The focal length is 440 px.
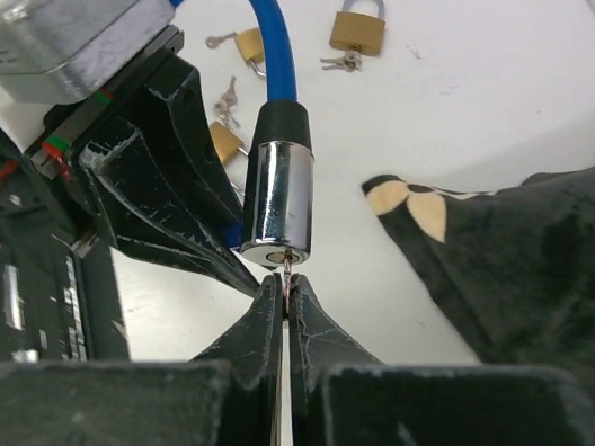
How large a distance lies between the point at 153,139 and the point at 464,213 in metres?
0.326

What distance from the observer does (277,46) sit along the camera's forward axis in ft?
0.583

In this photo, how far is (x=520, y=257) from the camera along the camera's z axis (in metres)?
0.375

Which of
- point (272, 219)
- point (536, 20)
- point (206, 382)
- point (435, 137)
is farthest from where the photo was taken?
point (536, 20)

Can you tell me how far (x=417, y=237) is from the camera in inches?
18.29

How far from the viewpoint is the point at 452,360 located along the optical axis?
0.457m

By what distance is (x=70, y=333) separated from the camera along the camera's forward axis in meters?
0.459

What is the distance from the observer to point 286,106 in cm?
16.3

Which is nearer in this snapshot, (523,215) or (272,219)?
(272,219)

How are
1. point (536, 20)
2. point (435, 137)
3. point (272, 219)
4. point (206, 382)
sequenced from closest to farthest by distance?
1. point (206, 382)
2. point (272, 219)
3. point (435, 137)
4. point (536, 20)

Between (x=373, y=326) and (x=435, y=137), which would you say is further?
(x=435, y=137)

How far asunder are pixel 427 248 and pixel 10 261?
45.2 cm

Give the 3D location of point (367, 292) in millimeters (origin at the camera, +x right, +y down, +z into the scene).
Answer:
(78, 77, 484)

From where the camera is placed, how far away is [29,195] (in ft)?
1.640

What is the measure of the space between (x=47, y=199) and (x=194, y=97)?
7.4 centimetres

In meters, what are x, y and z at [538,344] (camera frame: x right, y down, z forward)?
(0.203, 0.102, 0.367)

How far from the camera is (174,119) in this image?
0.553 ft

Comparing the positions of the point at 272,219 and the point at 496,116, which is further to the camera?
the point at 496,116

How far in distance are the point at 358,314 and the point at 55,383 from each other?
459 mm

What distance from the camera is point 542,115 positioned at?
1.852 feet

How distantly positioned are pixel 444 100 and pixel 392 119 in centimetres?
7.5

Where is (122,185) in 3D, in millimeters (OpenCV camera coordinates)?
(-63, -14, 158)

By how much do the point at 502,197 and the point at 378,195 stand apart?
0.133 m
